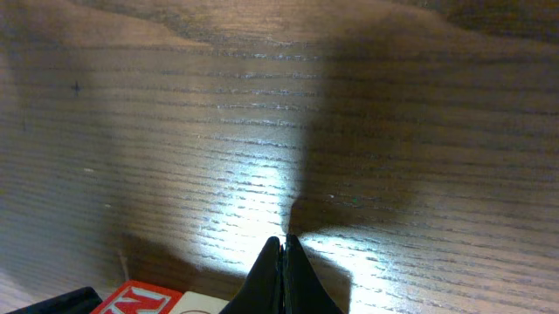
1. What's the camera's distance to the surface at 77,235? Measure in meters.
Maybe 0.134 meters.
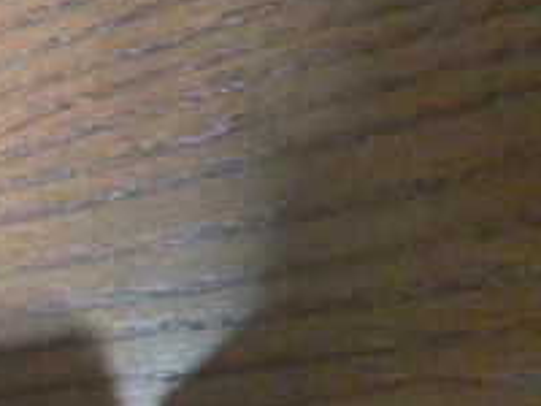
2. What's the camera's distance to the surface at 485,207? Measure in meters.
Maybe 0.088 meters.
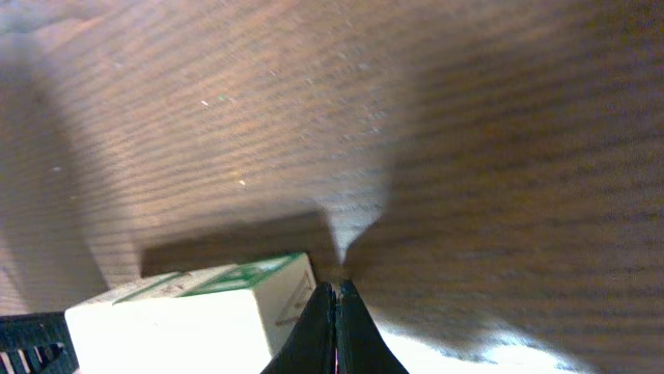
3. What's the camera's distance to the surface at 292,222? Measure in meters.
Maybe 0.107 meters.
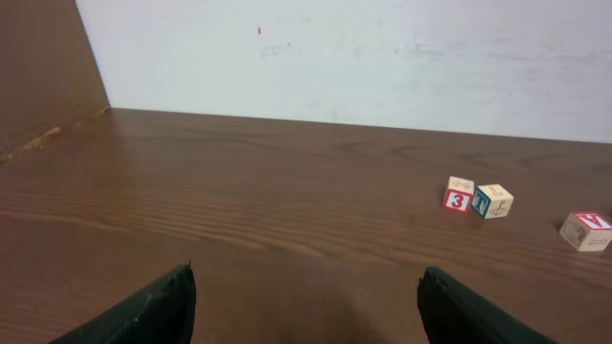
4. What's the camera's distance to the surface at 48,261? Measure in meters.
Maybe 0.313 meters.
